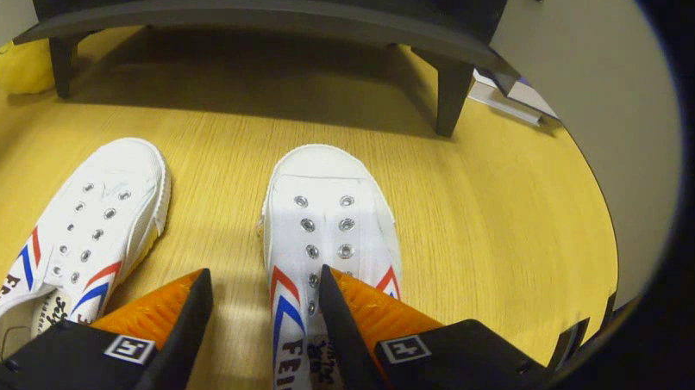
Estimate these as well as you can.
range delta the point at (172, 62) minus the point at (59, 27) - 0.16 metres.
range delta the point at (414, 182) minus the point at (187, 17) - 0.11 metres.
sensor-to-point at (69, 52) distance - 0.13 metres.
